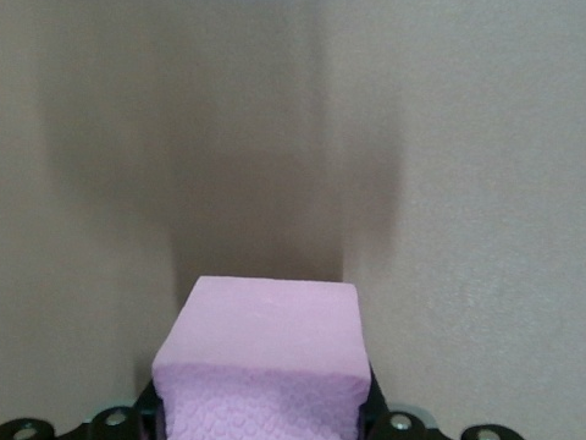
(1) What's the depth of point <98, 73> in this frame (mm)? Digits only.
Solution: 193
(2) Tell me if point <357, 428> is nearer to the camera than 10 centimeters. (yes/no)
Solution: no
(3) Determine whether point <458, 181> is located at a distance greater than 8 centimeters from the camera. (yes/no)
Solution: yes
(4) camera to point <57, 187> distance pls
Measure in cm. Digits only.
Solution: 20.7
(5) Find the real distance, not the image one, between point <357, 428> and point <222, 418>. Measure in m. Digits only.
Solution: 0.038
